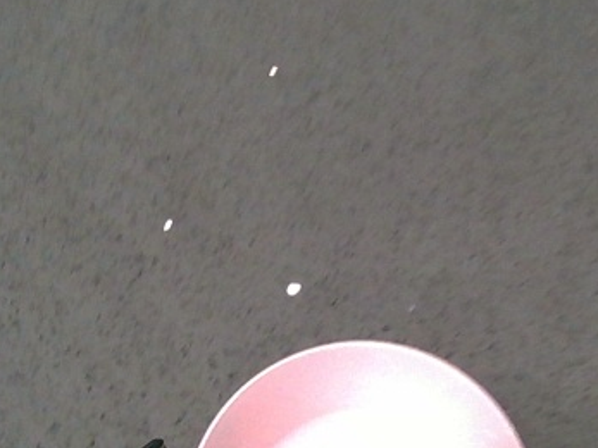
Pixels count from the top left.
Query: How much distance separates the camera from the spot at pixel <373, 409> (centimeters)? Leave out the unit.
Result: 27.0
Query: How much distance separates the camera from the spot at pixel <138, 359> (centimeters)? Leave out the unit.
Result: 31.5
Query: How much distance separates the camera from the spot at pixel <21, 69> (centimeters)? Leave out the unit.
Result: 44.9
